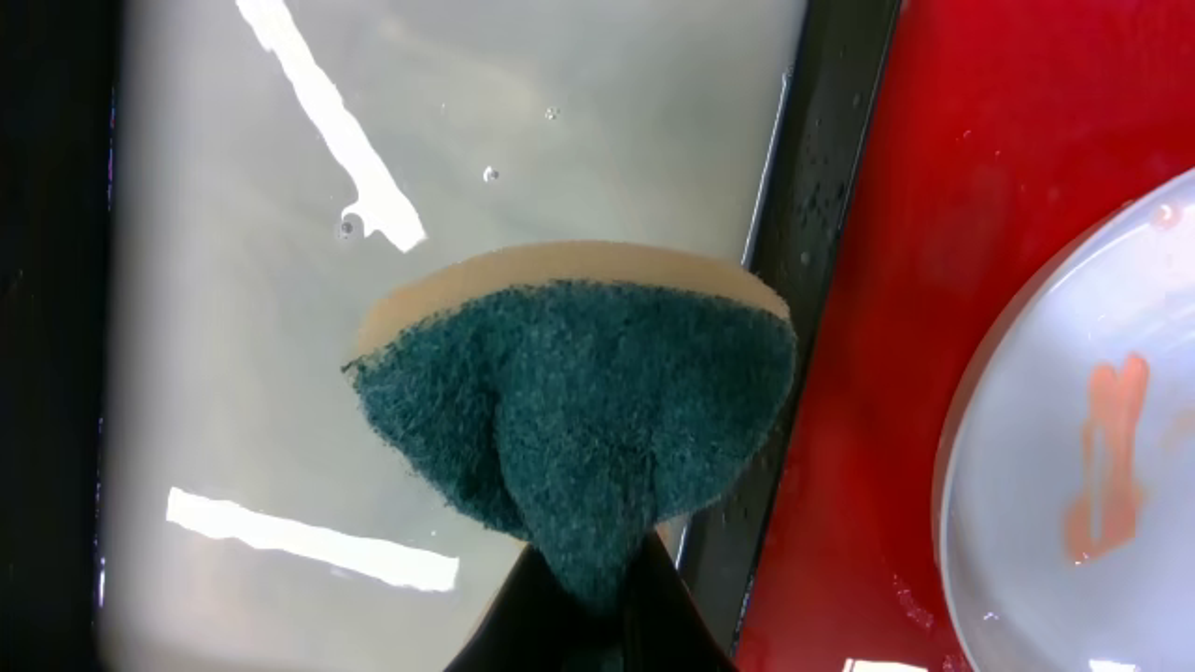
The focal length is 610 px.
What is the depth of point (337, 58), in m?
0.16
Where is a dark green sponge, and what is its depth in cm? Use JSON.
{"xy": [574, 400], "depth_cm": 7.3}
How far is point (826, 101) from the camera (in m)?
0.14
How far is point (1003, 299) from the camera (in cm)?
16.4
